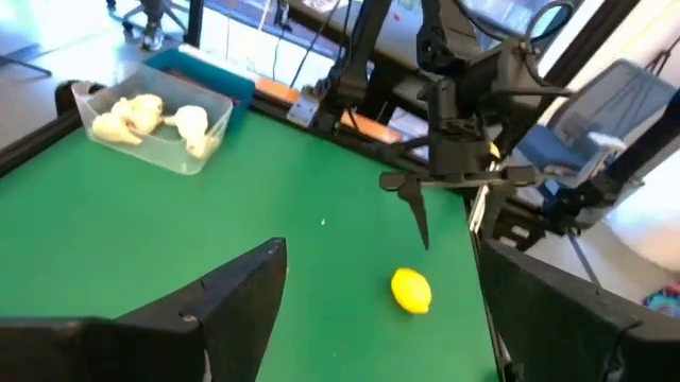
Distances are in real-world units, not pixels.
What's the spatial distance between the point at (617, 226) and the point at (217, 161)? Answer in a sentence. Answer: Measured in 3D, the distance from the point at (617, 226) to the point at (217, 161) is 3.835 m.
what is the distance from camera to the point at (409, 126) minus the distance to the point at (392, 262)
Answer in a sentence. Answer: The range offset of the point at (409, 126) beyond the point at (392, 262) is 0.403 m.
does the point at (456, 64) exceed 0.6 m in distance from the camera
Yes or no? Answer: no
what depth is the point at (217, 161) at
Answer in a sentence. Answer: Relative to the camera, the point at (217, 161) sits at a depth of 0.598 m.
